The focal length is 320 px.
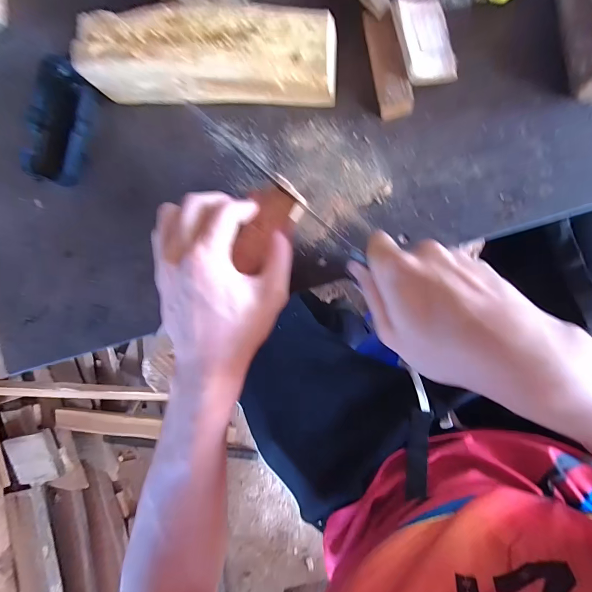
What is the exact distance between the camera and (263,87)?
0.27m

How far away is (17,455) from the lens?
948 mm

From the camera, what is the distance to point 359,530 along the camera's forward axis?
36.4cm

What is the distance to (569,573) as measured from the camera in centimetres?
18.8

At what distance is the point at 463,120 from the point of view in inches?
10.01

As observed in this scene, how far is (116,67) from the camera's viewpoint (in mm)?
272

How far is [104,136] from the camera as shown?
12.30 inches

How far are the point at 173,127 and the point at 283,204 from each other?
0.13 m

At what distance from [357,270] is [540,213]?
5.83 inches

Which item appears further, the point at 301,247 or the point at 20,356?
the point at 20,356

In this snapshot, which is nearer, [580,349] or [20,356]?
[580,349]

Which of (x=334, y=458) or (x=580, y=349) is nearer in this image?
(x=580, y=349)

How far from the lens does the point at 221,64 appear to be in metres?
0.25

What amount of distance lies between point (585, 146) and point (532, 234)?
0.19 metres

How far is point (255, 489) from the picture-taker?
1022 mm

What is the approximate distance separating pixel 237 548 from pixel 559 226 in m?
1.23

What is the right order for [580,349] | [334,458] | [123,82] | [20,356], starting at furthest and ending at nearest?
[334,458] → [20,356] → [123,82] → [580,349]

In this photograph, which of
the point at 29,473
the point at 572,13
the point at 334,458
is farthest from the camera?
the point at 29,473

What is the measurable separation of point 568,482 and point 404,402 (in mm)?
179

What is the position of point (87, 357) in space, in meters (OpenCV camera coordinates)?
(-0.640, 0.193, 1.015)

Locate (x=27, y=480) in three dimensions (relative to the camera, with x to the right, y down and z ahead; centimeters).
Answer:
(-79.5, 55.1, 96.7)

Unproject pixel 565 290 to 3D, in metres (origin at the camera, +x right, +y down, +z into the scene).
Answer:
(0.319, -0.006, 0.372)

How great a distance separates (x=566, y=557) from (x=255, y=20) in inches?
16.99
